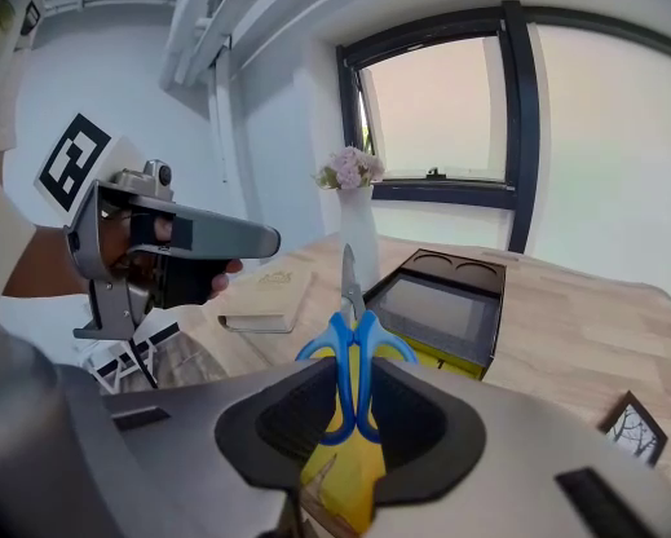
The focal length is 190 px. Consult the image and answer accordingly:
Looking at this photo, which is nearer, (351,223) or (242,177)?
(351,223)

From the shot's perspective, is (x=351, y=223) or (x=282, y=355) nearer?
(x=282, y=355)

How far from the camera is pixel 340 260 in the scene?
25.05 inches

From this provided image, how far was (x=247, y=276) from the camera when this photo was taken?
0.63 meters

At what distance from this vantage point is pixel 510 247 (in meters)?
0.68

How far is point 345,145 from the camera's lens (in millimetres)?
1055

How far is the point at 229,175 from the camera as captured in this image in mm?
1205

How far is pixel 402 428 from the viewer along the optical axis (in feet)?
0.24

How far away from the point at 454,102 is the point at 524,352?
113.3cm

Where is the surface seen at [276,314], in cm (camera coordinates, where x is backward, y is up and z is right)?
(-35.4, -8.5, -11.1)

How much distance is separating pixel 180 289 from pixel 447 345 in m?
0.30

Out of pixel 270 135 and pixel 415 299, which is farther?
pixel 270 135

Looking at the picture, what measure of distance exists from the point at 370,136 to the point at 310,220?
66.1 cm

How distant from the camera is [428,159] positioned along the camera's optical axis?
0.96 m

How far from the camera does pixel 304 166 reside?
3.295 ft

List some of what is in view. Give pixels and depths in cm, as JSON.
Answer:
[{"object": "scissors", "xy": [352, 330], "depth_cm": 12.4}]

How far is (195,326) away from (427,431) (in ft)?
1.74

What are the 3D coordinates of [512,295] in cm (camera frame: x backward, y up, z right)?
(-34.0, -6.4, 39.8)
